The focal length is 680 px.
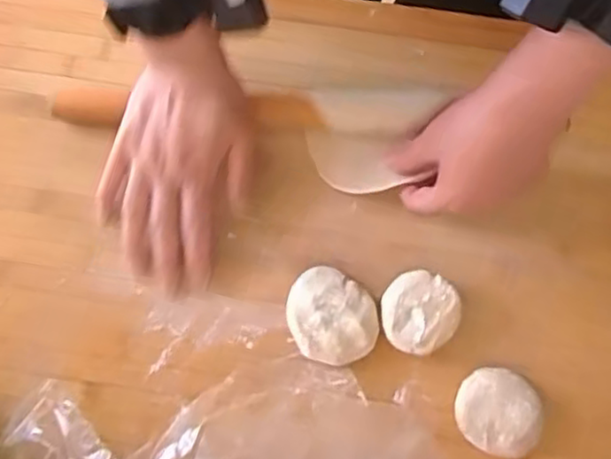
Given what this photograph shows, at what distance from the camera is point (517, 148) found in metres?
0.444

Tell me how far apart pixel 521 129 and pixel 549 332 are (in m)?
0.169

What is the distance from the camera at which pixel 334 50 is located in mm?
546

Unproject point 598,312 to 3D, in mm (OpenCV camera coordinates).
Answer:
(217, 57, 521)

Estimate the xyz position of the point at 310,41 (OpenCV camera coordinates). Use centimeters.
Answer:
(0.4, -15.6, 54.0)

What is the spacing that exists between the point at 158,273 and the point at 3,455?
0.500 ft

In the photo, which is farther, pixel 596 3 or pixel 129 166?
pixel 129 166

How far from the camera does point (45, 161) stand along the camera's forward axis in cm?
53.7

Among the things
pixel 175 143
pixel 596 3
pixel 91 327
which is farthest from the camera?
pixel 91 327

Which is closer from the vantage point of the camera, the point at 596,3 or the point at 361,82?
the point at 596,3

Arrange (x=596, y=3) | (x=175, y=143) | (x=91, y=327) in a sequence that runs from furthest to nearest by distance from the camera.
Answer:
(x=91, y=327)
(x=175, y=143)
(x=596, y=3)

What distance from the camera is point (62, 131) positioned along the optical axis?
21.22 inches

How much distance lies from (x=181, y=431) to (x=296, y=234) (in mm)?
155

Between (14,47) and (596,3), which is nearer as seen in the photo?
(596,3)

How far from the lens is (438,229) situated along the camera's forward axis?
0.534 metres

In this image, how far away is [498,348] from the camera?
0.522 metres

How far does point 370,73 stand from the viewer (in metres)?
0.552

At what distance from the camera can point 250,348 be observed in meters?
0.522

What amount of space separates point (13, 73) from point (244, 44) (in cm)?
18.6

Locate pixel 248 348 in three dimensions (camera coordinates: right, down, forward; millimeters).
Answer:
(-41, 82, 522)

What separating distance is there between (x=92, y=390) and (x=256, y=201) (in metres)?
0.177

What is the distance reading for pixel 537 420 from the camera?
0.501 metres

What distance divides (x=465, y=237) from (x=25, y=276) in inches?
13.25
